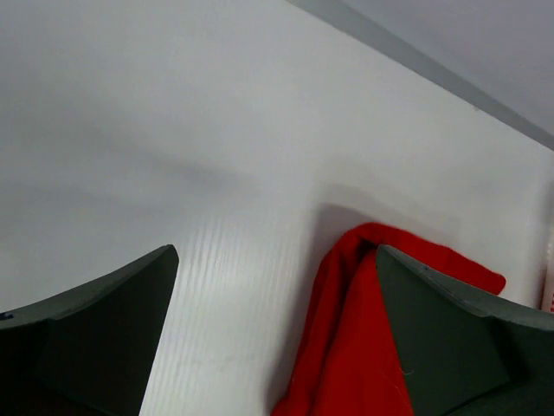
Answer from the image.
the point at (248, 98) distance from lens (centimeters)	22.9
range to the point at (243, 56) (centimeters)	22.5
distance from the point at (229, 84) to the point at (243, 56) (centimeters)	2.2
